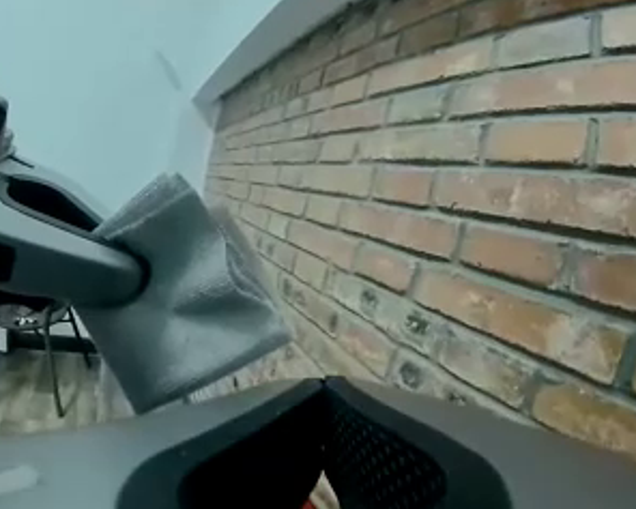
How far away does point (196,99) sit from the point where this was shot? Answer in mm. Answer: 1432
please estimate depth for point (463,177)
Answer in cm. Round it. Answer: 34
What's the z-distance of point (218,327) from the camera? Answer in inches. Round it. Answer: 6
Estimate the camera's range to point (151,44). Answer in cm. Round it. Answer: 133
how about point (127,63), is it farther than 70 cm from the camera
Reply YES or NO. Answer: YES
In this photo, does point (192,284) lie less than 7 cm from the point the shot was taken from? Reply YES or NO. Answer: NO
